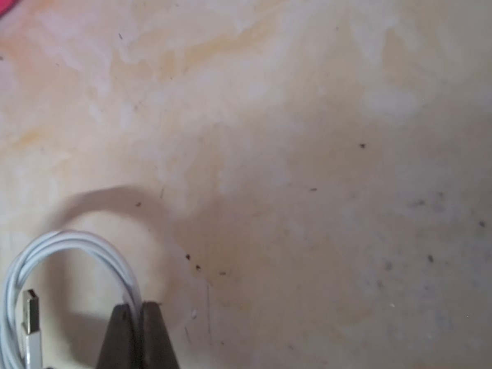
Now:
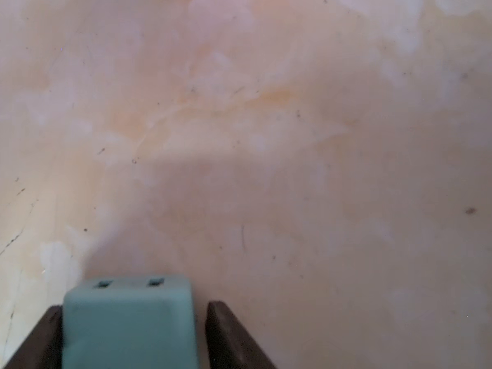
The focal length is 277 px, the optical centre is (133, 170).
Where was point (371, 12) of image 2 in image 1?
[83, 68]
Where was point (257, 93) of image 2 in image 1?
[19, 136]
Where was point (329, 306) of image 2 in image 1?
[59, 282]
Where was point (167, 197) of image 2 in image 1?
out of view
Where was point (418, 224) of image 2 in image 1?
[109, 218]
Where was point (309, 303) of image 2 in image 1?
[48, 282]
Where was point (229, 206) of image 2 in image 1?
[3, 219]
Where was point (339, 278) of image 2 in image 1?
[64, 262]
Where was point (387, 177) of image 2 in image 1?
[91, 186]
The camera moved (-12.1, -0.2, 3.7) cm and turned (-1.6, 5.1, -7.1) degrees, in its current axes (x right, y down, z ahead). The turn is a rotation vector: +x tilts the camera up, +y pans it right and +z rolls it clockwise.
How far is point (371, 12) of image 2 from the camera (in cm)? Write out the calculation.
Match in image 1: (83, 68)
Lens distortion: small, but non-square pixels can throw off triangulation
Depth by eye: about 10.3 cm
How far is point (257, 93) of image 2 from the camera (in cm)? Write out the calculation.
Match in image 1: (19, 136)
Lens distortion: small
With the camera's turn undone = (19, 136) rotated by (1.6, -5.1, 7.1) degrees = (-6, 110)
Disparity in x = -6 - 257 = -263 px
Pixels from centre = -6 - 133 = -139 px
Depth = (focal length * move right - pixels from centre * move ahead) / disparity = (277 * (-12.1) - (-139) * 3.7) / (-263) = (-3351.7 - (-514.3)) / (-263) = -2837.4 / (-263) = 10.8 cm
